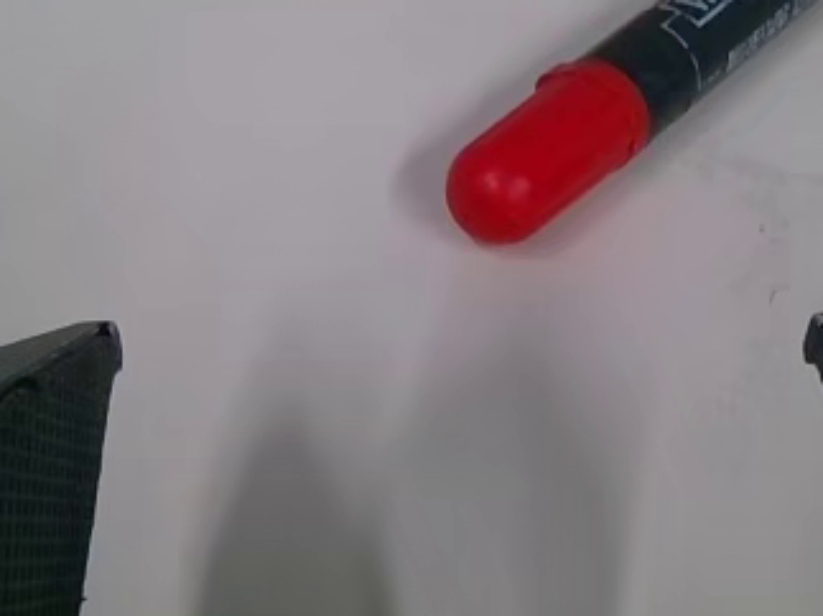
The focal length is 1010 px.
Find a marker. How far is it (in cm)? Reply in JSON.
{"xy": [594, 110], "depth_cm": 16.1}
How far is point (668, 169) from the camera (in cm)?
17.3
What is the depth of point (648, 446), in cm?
14.0
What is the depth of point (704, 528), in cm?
13.3
